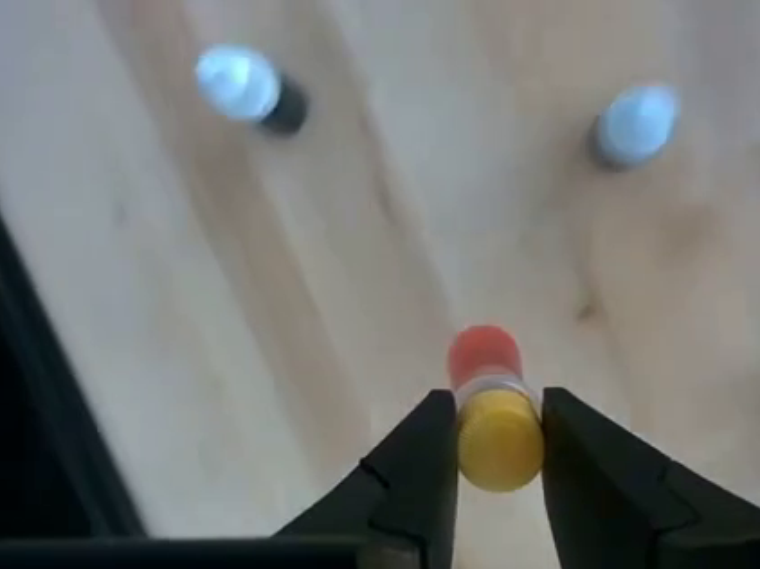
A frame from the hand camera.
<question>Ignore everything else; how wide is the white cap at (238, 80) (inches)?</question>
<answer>About 0.9 in.</answer>
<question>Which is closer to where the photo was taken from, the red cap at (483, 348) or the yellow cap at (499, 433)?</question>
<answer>The yellow cap.</answer>
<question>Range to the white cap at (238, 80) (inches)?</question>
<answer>About 6.1 in.</answer>
